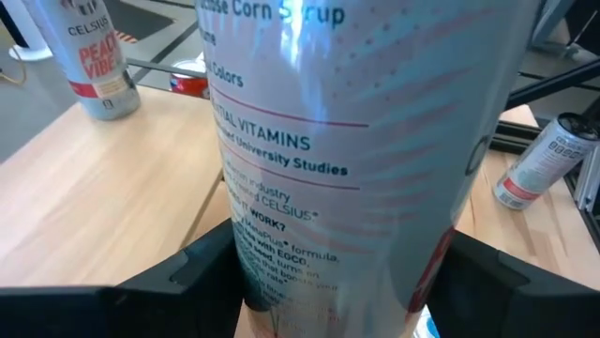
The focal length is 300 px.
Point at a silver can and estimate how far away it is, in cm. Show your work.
Location: (73, 23)
Opposite edges: (61, 65), (114, 35)
Apparent size = √((114 − 61)² + (65 − 35)²) = 61 px
Physical size ≈ 5.5 cm
Distance from the camera = focal length × physical size / apparent size = 300 × 5.5 / 61 = 27.0 cm
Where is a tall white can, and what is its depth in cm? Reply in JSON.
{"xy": [361, 85], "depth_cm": 4.5}
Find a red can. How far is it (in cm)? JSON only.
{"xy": [190, 85], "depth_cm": 44.7}
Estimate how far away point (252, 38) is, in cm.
4.6
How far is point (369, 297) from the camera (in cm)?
6.8
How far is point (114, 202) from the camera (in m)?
0.265
